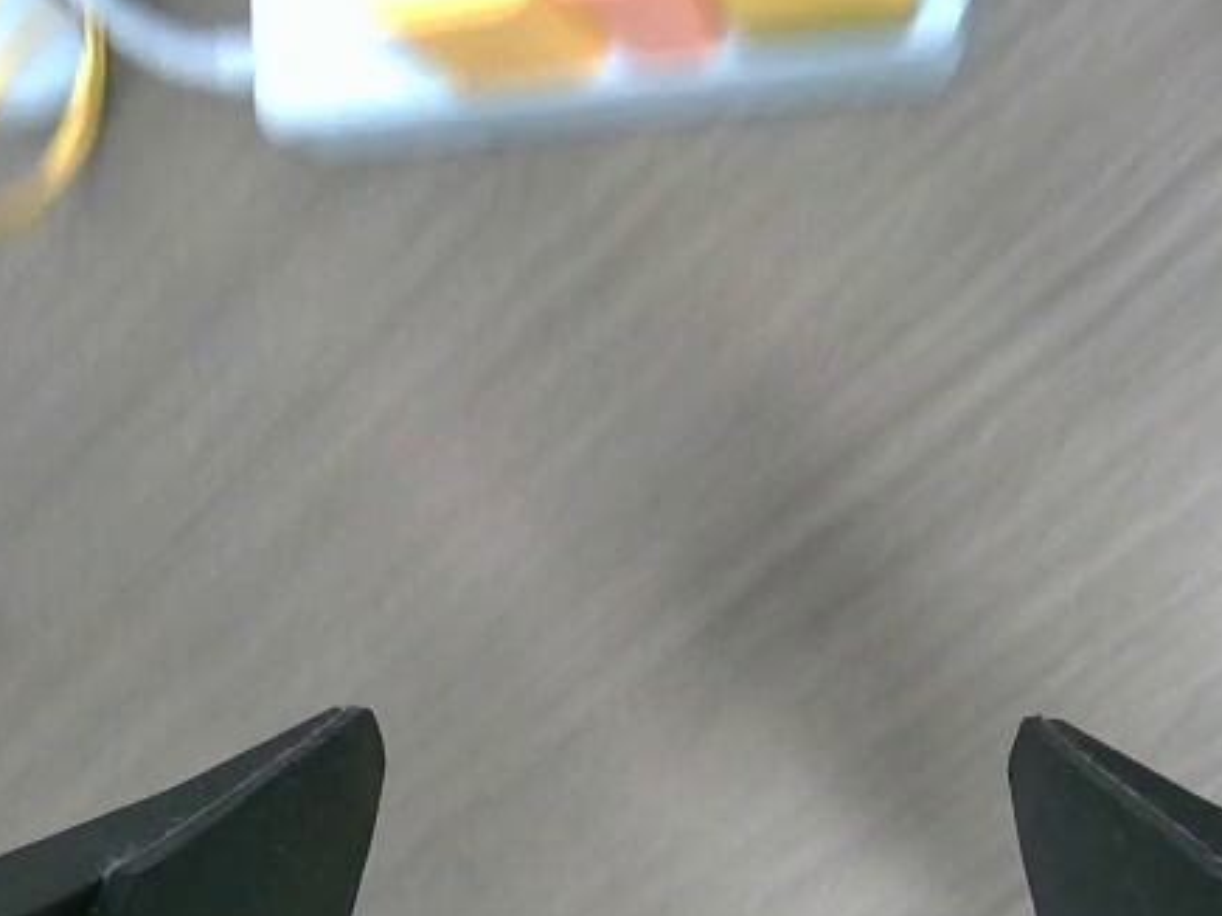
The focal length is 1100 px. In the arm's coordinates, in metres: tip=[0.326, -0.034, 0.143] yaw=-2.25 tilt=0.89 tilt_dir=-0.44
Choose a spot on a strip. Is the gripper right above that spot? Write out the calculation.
Strip: pixel (608, 49)
Spot straight below the gripper: (847, 679)
Error right in the picture: about -0.046 m
Error up in the picture: about 0.140 m
Picture right, in the arm's axes = (cos(yaw), sin(yaw)) = (cos(-2.25), sin(-2.25)) = (-0.628, -0.778)
Picture up, in the arm's axes = (-sin(yaw), cos(yaw)) = (0.778, -0.628)
Move = error right * picture right + error up * picture up = -0.046 * (-0.628, -0.778) + 0.140 * (0.778, -0.628) = (0.138, -0.052) m
Goal = tip + move = (0.326, -0.034) + (0.138, -0.052) = (0.464, -0.086) m
Length of the move = sqrt(0.138^2 + (-0.052)^2) = 0.147 m
Lined up (within 0.02 m)? 0.147 >= 0.02, so no
